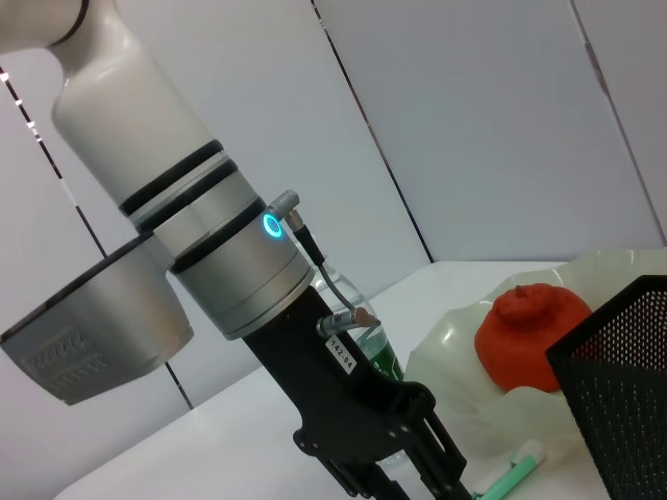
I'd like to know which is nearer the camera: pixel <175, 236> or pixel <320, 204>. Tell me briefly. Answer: Pixel <175, 236>.
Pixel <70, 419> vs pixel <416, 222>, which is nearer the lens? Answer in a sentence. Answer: Pixel <70, 419> is nearer.
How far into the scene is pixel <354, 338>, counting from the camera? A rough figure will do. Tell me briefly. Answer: Looks like 45 centimetres.
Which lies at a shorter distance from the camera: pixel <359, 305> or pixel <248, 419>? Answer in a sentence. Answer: Pixel <359, 305> is the nearer one.
